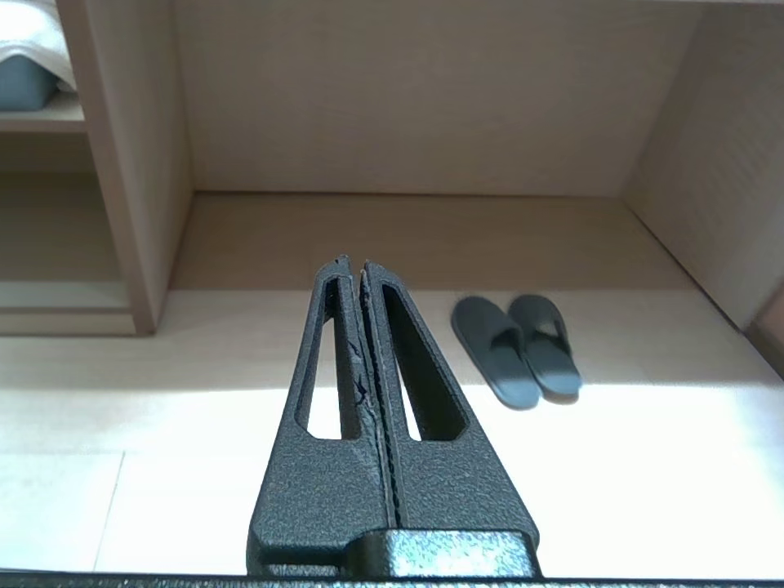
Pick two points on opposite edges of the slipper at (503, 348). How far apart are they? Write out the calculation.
True span ≈ 10.4 cm
Endpoints: (477, 366), (523, 336)
Apparent span = sqrt((523 - 477)^2 + (366 - 336)^2) = 55 px
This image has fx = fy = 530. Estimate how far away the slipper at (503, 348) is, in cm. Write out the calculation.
Distance from the camera = focal length * true span / apparent span = 530 * 10.4 / 55 = 100.2 cm
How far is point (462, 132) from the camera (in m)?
1.306
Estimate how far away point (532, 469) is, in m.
0.823
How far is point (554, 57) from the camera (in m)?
1.194
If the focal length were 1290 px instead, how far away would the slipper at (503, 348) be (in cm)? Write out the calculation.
Distance from the camera = focal length * true span / apparent span = 1290 * 10.4 / 55 = 243.9 cm
